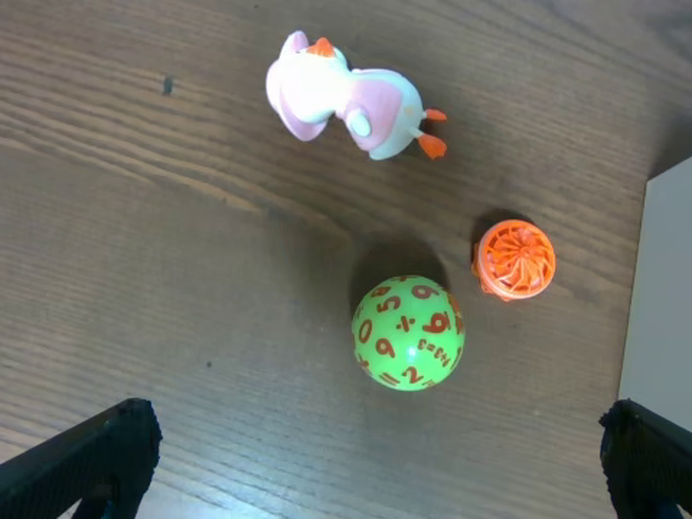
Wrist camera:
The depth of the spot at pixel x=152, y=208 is 12.5 inches.
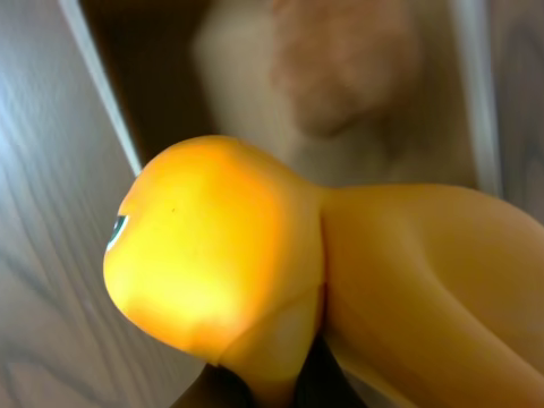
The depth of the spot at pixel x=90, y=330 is 10.6 inches.
